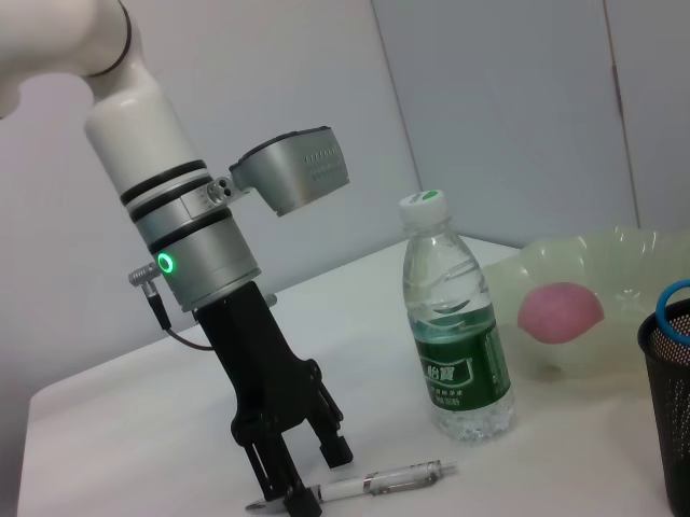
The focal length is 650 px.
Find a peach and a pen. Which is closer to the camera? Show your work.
Peach: pixel (557, 311), depth ≈ 51.2 cm
Pen: pixel (383, 484), depth ≈ 44.2 cm
Compare the depths: 44.2 < 51.2
Answer: pen
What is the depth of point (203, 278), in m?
0.399
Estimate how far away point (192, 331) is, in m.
0.862
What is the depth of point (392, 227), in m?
0.992
